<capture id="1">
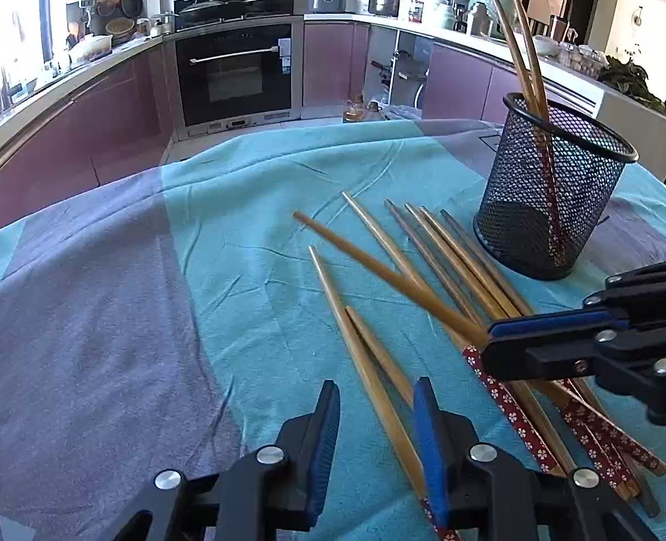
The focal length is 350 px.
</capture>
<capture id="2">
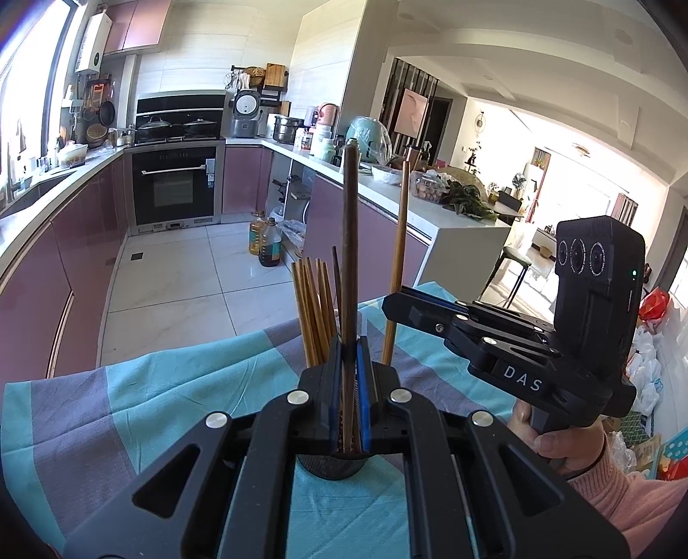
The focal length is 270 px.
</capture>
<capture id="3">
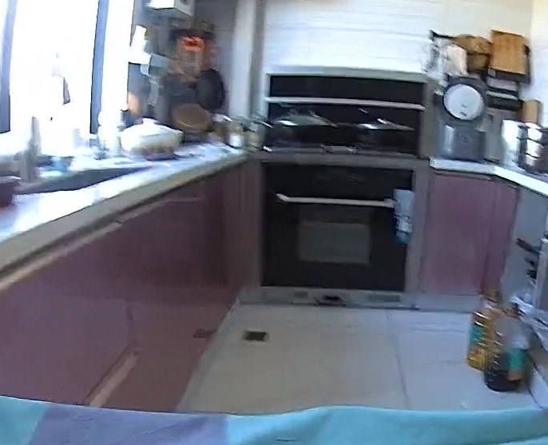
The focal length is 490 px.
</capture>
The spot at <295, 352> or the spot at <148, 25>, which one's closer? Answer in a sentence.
Depth-wise, of the spot at <148, 25> and the spot at <295, 352>, the nearer is the spot at <295, 352>.
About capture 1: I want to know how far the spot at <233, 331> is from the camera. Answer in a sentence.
In camera coordinates, the spot at <233, 331> has a depth of 17.0 cm.
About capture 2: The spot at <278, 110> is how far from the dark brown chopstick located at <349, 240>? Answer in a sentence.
Going straight from the dark brown chopstick located at <349, 240> to the spot at <278, 110> covers 289.4 cm.
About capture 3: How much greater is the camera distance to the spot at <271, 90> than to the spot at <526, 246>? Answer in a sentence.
From the viewpoint, the spot at <271, 90> is farther than the spot at <526, 246> by approximately 95.1 cm.
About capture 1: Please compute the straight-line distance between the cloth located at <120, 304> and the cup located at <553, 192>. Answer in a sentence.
The cup located at <553, 192> lies at a distance from the cloth located at <120, 304> of about 25.8 cm.
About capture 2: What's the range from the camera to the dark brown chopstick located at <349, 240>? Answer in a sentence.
Seen from the camera, the dark brown chopstick located at <349, 240> lies at a depth of 10.8 cm.
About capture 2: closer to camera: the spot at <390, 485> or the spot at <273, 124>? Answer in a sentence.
Checking the spot at <390, 485> against the spot at <273, 124>, the one with less depth is the spot at <390, 485>.
